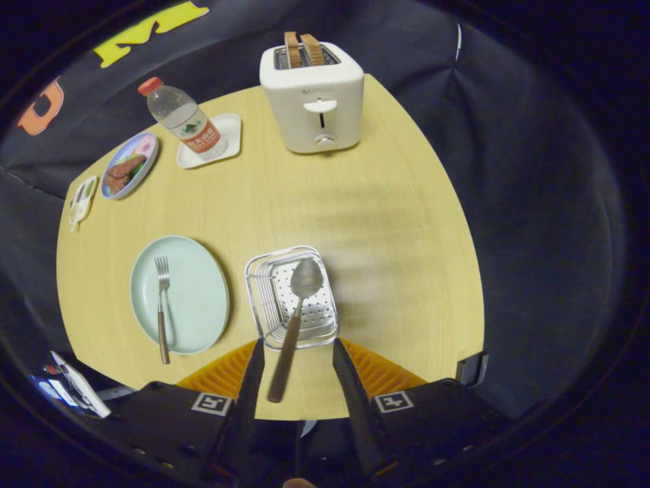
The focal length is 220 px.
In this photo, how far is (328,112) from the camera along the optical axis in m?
0.213

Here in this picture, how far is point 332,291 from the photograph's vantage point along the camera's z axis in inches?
10.75

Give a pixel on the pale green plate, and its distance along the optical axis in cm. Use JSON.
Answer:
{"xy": [200, 299], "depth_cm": 27.2}

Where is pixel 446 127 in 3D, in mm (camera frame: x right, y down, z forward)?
(440, -460, 561)

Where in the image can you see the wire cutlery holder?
[266,284]

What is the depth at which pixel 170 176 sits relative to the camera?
32.8 centimetres

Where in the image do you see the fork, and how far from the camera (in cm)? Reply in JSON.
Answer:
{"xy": [161, 304], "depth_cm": 25.2}

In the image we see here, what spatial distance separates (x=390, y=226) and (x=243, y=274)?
218 mm

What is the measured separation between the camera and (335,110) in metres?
0.215

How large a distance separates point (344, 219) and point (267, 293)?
15.3 cm

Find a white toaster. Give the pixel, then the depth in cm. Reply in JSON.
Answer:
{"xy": [312, 102], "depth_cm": 19.7}

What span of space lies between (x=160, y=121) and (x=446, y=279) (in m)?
0.483

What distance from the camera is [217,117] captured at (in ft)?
1.167

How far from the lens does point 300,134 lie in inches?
10.27

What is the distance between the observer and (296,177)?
1.046 feet

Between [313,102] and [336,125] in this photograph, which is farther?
[336,125]

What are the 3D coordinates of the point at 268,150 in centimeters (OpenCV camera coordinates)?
(-9.3, -18.6, 33.4)

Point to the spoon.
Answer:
(294, 319)

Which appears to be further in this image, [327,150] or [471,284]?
[327,150]

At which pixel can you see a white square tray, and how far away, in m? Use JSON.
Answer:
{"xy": [229, 131], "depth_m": 0.341}

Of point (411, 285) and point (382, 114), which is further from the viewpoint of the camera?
point (382, 114)

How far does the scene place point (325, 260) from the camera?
0.932ft

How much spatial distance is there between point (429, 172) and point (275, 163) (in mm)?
257
